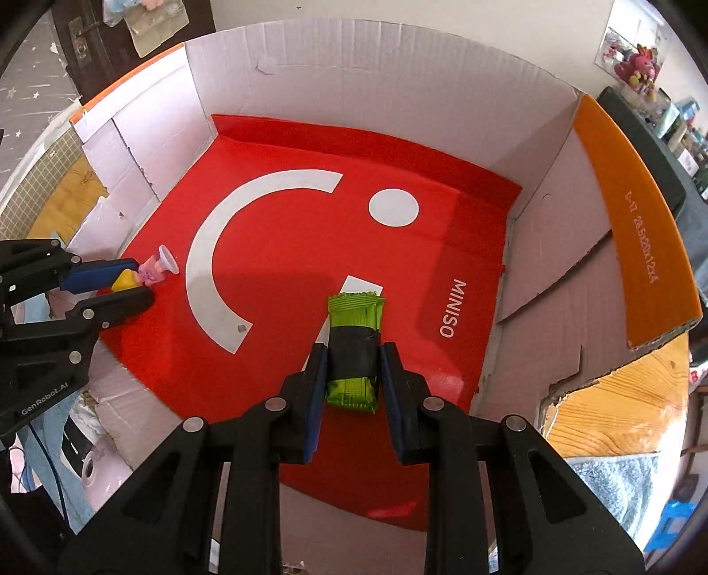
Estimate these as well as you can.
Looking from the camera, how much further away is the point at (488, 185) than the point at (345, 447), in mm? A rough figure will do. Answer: 46 mm.
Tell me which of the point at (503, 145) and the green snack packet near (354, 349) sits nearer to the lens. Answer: The green snack packet near (354, 349).
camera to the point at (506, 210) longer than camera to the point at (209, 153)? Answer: Nope.
